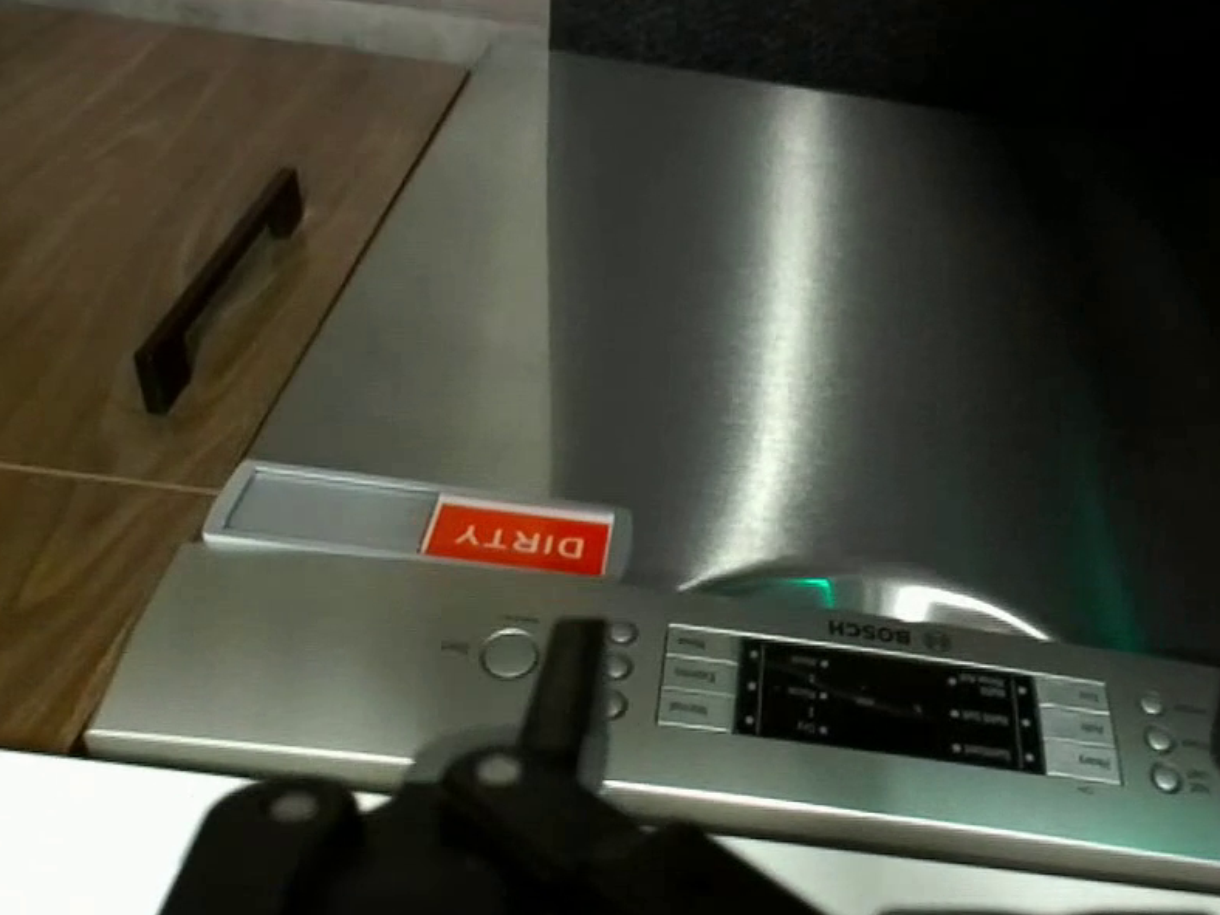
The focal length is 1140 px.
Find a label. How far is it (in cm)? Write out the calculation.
Location: (507, 534)
Edge pixels: (428, 525), (607, 546)
Apparent size = √((607 − 428)² + (546 − 525)²) = 180 px
Physical size ≈ 7.7 cm
Depth = focal length × physical size ÷ apparent size = 1140 × 7.7 ÷ 180 = 48.8 cm
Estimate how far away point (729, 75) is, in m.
0.975
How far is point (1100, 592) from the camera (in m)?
0.521
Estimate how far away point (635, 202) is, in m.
0.751
